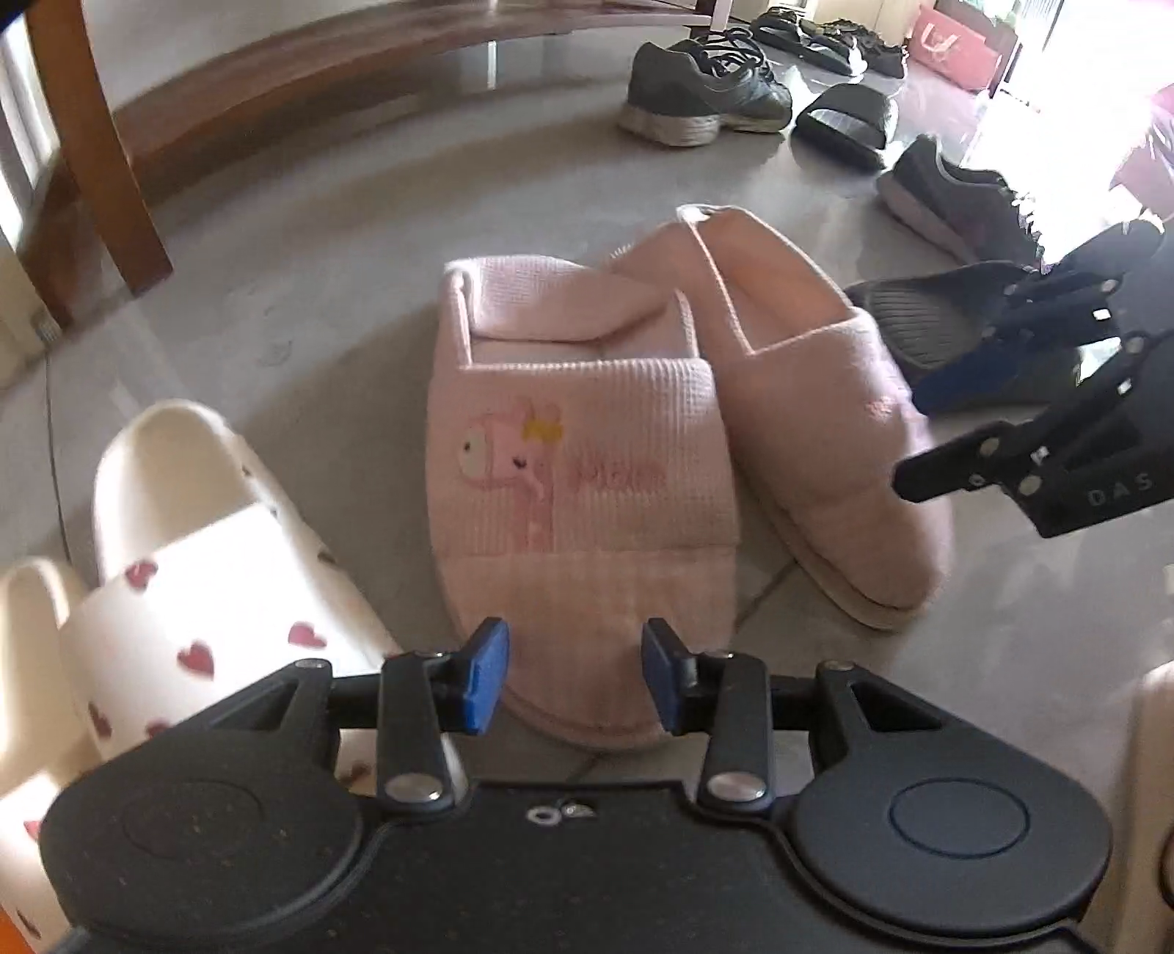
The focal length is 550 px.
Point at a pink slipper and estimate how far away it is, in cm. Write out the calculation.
Location: (585, 511)
Endpoints: (428, 502), (734, 502)
Span in the image = 734 - 428 = 306 px
Real span ≈ 10.2 cm
Distance from the camera = focal length * real span / span in the image = 550 * 10.2 / 306 = 18.3 cm
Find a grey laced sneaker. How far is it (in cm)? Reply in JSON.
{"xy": [695, 87], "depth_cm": 35.4}
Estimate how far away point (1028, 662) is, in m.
0.197
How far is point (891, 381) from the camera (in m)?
0.192
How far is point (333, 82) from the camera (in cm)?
27.7
